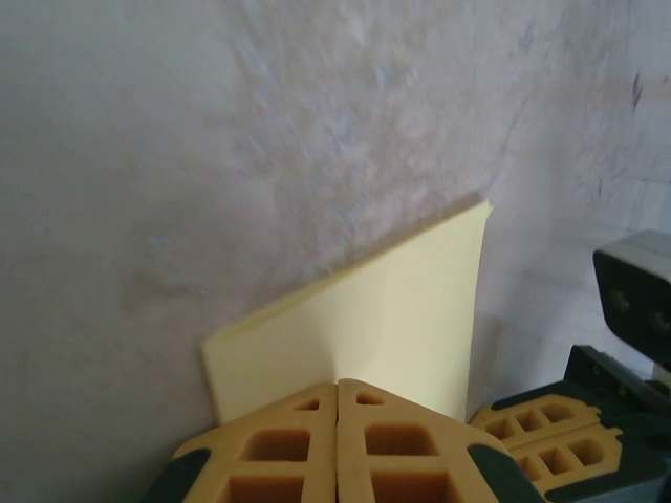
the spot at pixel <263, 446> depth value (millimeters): 72
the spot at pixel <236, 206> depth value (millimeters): 66
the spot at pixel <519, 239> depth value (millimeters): 164
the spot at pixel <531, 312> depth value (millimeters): 198
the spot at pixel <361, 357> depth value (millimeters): 101
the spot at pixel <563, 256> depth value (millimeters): 218
